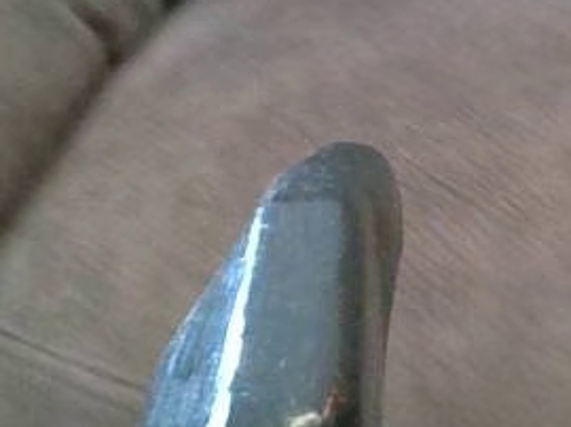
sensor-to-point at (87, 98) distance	12.8 inches
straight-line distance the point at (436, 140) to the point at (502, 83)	1.4 inches
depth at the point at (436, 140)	10.9 inches
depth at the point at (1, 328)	10.9 inches
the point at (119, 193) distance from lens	11.5 inches
